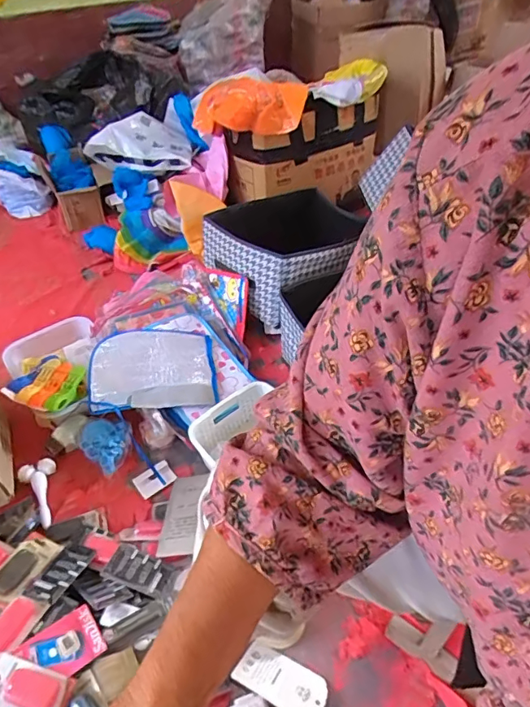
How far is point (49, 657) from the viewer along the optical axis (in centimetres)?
64.1

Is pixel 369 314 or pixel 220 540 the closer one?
pixel 369 314

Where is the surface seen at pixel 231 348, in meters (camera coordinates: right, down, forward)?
(-0.079, -0.012, 1.121)

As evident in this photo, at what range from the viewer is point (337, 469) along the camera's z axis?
32.4 cm

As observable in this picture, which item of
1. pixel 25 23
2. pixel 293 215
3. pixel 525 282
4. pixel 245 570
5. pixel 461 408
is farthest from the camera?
pixel 25 23

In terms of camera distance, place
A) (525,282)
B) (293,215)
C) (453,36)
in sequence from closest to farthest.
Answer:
(525,282), (293,215), (453,36)

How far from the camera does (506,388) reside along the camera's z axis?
217mm

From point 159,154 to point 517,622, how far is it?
1666mm

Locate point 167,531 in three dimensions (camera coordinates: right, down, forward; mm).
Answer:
(-161, 295, 788)

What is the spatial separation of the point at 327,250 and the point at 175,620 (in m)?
0.927

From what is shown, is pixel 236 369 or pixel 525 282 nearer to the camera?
pixel 525 282

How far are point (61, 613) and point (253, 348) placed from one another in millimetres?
674

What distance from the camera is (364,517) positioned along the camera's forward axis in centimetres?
33.6

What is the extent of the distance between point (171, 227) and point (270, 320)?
0.620m

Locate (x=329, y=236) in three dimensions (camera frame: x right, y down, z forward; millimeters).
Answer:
(206, -375, 1519)

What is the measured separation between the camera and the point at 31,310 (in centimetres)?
132.1

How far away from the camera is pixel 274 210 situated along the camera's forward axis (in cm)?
135.4

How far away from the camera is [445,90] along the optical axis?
5.670 feet

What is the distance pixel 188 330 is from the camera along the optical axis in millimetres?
1098

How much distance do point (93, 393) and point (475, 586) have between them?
0.834 metres

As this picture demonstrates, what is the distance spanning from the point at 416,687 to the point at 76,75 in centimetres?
230.4

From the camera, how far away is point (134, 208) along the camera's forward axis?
1.604 m

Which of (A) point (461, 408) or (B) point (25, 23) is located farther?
(B) point (25, 23)
